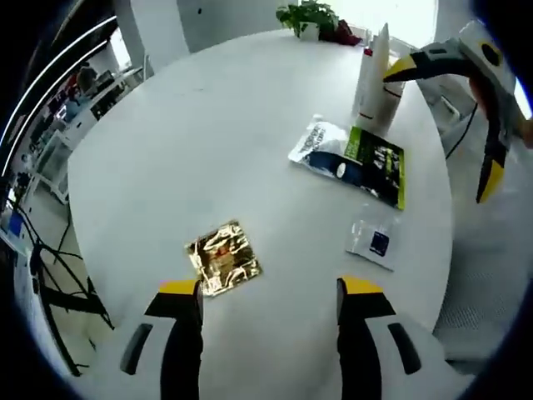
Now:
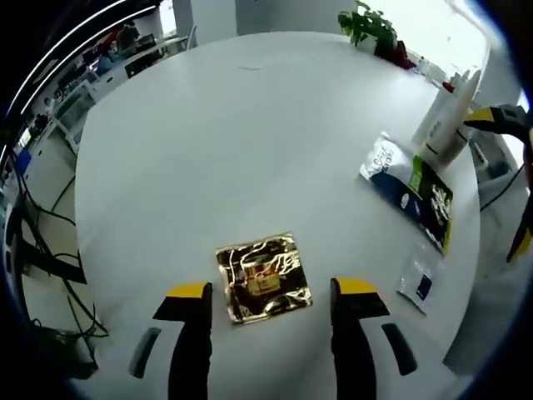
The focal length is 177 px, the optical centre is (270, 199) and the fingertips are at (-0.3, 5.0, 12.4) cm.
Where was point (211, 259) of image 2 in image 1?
[183, 252]
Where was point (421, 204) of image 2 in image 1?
[362, 169]
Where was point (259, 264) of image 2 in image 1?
[216, 247]
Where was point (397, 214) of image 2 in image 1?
[335, 184]
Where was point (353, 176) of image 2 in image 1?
[287, 161]
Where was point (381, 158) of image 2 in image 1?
[312, 139]
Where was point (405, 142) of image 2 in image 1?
[341, 117]
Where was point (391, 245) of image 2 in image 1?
[332, 211]
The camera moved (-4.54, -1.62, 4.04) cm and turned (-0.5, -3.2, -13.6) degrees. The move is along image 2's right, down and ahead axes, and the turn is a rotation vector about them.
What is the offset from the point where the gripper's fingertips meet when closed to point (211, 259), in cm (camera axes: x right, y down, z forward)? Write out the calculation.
Match in image 1: (183, 252)
Lens distortion: significant, but it mostly cancels in the depth
Without the rotation = (183, 252) rotated by (0.5, 3.2, 13.6) degrees = (186, 229)
Shift in y = 229 - 259 = -30 px
Pixels from centre = 229 - 199 = 30 px
Depth = (focal length · move down - pixels from centre · move ahead) / shift = (177 · (-1.62) - 30 · 4.04) / (-30) = (-286.74 - 121.2) / (-30) = -407.94 / (-30) = 13.6 cm
Right of the camera ≈ -4.9 cm
Down from the camera ≈ 5.0 cm
Offset = (right, down, depth) - fingertips = (-4.9, 5.0, 13.6) - (-0.3, 5.0, 12.4) = (-4.6, 0.0, 1.2) cm
Between the fingers? maybe
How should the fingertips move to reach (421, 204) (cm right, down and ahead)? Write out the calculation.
Match in image 1: (362, 169)
Lens distortion: too large to triangulate
Estimated depth ≈ 15.2 cm
Right of the camera ≈ 18.0 cm
Down from the camera ≈ 0.6 cm
Offset = (right, down, depth) - fingertips = (18.0, 0.6, 15.2) - (-0.3, 5.0, 12.4) = (18.3, -4.4, 2.8) cm
Between the fingers? no
